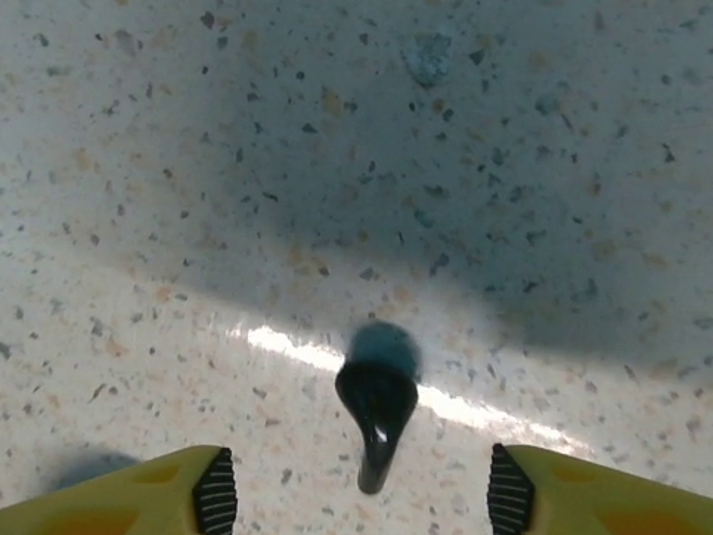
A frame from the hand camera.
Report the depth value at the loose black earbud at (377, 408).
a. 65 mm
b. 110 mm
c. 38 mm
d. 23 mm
b.
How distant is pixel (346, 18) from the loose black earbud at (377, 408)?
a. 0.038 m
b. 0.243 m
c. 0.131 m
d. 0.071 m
d.
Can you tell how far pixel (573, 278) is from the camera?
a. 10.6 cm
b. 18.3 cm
a.
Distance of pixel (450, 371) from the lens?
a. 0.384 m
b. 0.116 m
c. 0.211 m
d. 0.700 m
b.
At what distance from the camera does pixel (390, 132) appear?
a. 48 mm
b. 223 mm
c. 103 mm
c.
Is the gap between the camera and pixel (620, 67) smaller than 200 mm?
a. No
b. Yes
b.
